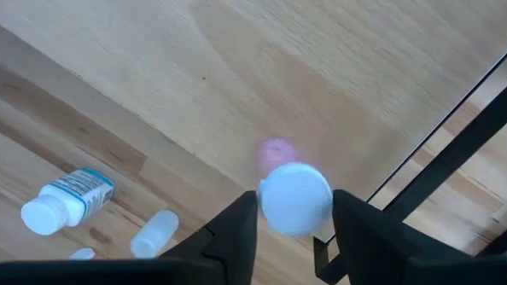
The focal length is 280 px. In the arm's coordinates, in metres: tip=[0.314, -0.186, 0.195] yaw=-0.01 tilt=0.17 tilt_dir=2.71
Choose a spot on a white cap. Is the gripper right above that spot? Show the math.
White cap: pixel (42, 212)
Going straight down, the gripper lands at: (299, 201)
Gap right in the image ≈ -0.264 m
Gap up in the image ≈ -0.088 m
Image right, in the arm's axes = (cos(yaw), sin(yaw)) = (cos(-0.01), sin(-0.01)) = (1.000, -0.010)
Image up, in the arm's axes = (-sin(yaw), cos(yaw)) = (0.010, 1.000)
Move = gap right * image right + gap up * image up = -0.264 * (1.000, -0.010) + (-0.088) * (0.010, 1.000) = (-0.265, -0.085) m
New position = tip + move = (0.314, -0.186) + (-0.265, -0.085) = (0.049, -0.271) m
Distance to move = sqrt((-0.265)^2 + (-0.085)^2) = 0.278 m
Lined up (within 0.02 m)? 0.278 >= 0.02, so no
